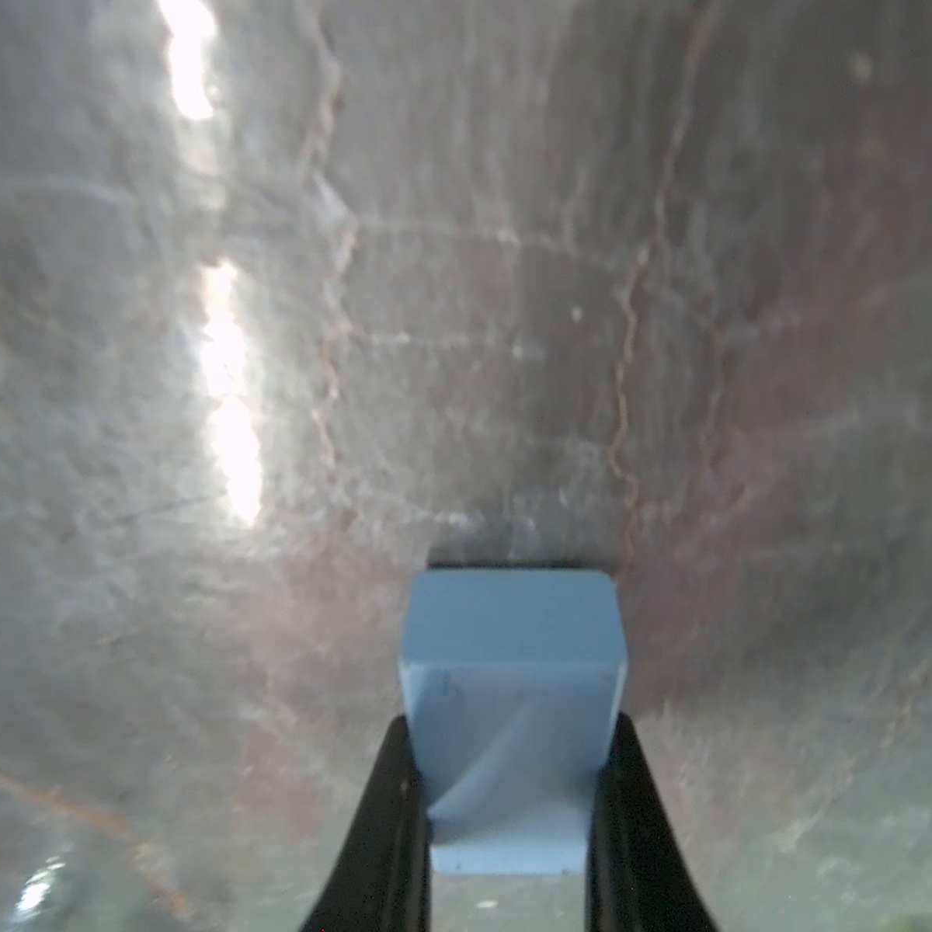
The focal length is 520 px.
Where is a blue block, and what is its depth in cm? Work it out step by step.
Position in the image: (511, 645)
Endpoints: (408, 721), (615, 721)
Apparent span = 615 - 408 = 207 px
Actual span ≈ 2.8 cm
Distance = focal length * actual span / apparent span = 520 * 2.8 / 207 = 7.0 cm
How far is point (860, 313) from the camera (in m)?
0.057
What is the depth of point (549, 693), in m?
0.068
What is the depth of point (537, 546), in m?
0.075
